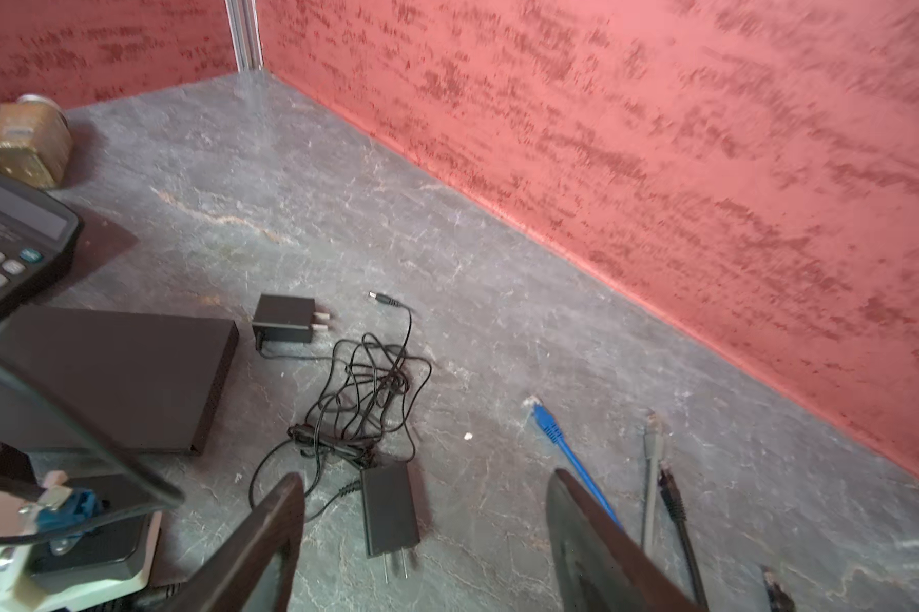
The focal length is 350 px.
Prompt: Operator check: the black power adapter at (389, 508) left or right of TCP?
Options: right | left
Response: left

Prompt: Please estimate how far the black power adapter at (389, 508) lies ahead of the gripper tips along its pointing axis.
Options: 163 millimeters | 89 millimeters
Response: 89 millimeters

